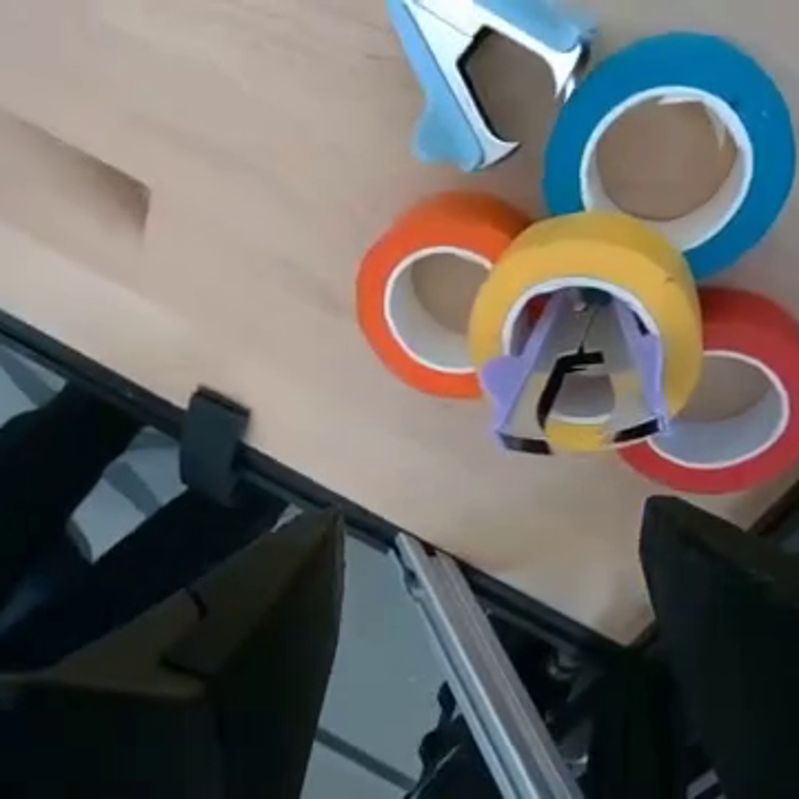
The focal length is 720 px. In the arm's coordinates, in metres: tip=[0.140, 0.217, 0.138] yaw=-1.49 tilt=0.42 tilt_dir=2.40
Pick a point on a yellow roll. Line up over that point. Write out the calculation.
Yellow roll: pixel (584, 322)
Where the gripper would land: (579, 275)
Offset right in the picture ≈ 0.003 m
Offset up in the picture ≈ -0.014 m
Picture right, in the arm's axes = (cos(yaw), sin(yaw)) = (cos(-1.49), sin(-1.49)) = (0.081, -0.997)
Picture up, in the arm's axes = (-sin(yaw), cos(yaw)) = (0.997, 0.081)
Move = offset right * picture right + offset up * picture up = 0.003 * (0.081, -0.997) + (-0.014) * (0.997, 0.081) = (-0.014, -0.004) m
New position = tip + move = (0.140, 0.217) + (-0.014, -0.004) = (0.126, 0.213) m
Length of the move = sqrt((-0.014)^2 + (-0.004)^2) = 0.015 m
Already lined up (within 0.02 m)? 0.015 < 0.02, so yes
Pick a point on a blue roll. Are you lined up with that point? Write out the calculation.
Blue roll: pixel (671, 154)
Where the gripper would land: (579, 275)
Offset right in the picture ≈ 0.016 m
Offset up in the picture ≈ 0.017 m
Picture right, in the arm's axes = (cos(yaw), sin(yaw)) = (cos(-1.49), sin(-1.49)) = (0.081, -0.997)
Picture up, in the arm's axes = (-sin(yaw), cos(yaw)) = (0.997, 0.081)
Move = offset right * picture right + offset up * picture up = 0.016 * (0.081, -0.997) + 0.017 * (0.997, 0.081) = (0.018, -0.015) m
New position = tip + move = (0.140, 0.217) + (0.018, -0.015) = (0.158, 0.202) m
Length of the move = sqrt(0.018^2 + (-0.015)^2) = 0.023 m
Lined up (within 0.02 m)? 0.023 >= 0.02, so no
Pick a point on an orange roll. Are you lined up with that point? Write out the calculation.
Orange roll: pixel (436, 298)
Where the gripper would land: (579, 275)
Offset right in the picture ≈ -0.050 m
Offset up in the picture ≈ -0.038 m
Picture right, in the arm's axes = (cos(yaw), sin(yaw)) = (cos(-1.49), sin(-1.49)) = (0.081, -0.997)
Picture up, in the arm's axes = (-sin(yaw), cos(yaw)) = (0.997, 0.081)
Move = offset right * picture right + offset up * picture up = -0.050 * (0.081, -0.997) + (-0.038) * (0.997, 0.081) = (-0.042, 0.047) m
New position = tip + move = (0.140, 0.217) + (-0.042, 0.047) = (0.098, 0.264) m
Length of the move = sqrt((-0.042)^2 + 0.047^2) = 0.063 m
Lined up (within 0.02 m)? 0.063 >= 0.02, so no
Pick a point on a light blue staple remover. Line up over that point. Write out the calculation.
Light blue staple remover: pixel (444, 87)
Where the gripper would land: (579, 275)
Offset right in the picture ≈ -0.043 m
Offset up in the picture ≈ 0.034 m
Picture right, in the arm's axes = (cos(yaw), sin(yaw)) = (cos(-1.49), sin(-1.49)) = (0.081, -0.997)
Picture up, in the arm's axes = (-sin(yaw), cos(yaw)) = (0.997, 0.081)
Move = offset right * picture right + offset up * picture up = -0.043 * (0.081, -0.997) + 0.034 * (0.997, 0.081) = (0.030, 0.046) m
New position = tip + move = (0.140, 0.217) + (0.030, 0.046) = (0.170, 0.263) m
Length of the move = sqrt(0.030^2 + 0.046^2) = 0.055 m
Already lined up (within 0.02 m)? 0.055 >= 0.02, so no
